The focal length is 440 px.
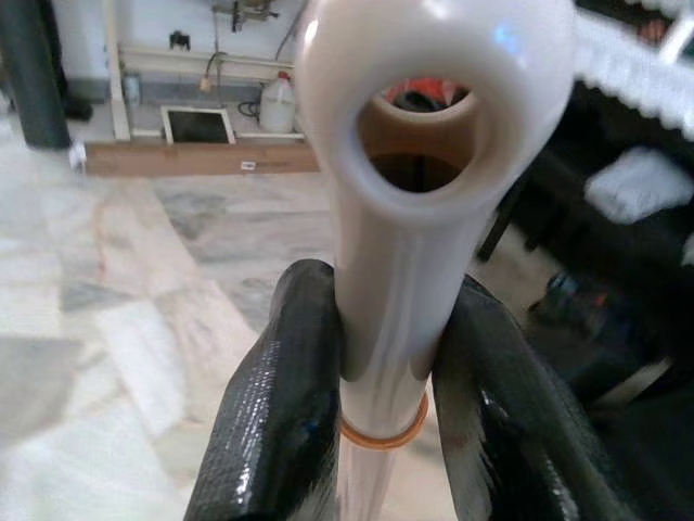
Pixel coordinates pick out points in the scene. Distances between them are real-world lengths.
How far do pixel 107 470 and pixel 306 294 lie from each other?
90.3 centimetres

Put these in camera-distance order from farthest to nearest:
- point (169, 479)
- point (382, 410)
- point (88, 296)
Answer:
point (88, 296) → point (169, 479) → point (382, 410)

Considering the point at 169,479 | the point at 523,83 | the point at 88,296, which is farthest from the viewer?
the point at 88,296

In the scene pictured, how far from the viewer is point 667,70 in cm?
103.3

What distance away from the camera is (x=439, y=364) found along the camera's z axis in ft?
0.278

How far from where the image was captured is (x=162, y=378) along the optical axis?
36.16 inches

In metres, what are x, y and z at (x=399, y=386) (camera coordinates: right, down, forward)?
(0.010, 0.026, 0.089)

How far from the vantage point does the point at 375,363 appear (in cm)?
8.2

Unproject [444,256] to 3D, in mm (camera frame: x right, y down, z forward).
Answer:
(13, 0, 64)

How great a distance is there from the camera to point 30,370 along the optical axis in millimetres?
870

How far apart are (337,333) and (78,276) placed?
1.180m

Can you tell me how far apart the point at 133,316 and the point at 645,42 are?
4.721ft

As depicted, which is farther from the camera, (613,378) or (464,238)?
(613,378)

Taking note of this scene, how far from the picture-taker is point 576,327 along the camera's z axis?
0.967m

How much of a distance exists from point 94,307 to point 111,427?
29.9 centimetres

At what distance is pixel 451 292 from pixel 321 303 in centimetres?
2.2

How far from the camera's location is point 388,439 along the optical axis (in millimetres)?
106

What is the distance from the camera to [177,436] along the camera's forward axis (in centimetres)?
84.6

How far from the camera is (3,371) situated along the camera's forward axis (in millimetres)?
859

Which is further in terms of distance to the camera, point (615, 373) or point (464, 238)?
point (615, 373)

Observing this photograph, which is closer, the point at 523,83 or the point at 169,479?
the point at 523,83

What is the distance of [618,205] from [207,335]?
3.313 feet

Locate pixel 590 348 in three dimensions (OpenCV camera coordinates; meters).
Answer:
(0.489, 0.185, 0.906)
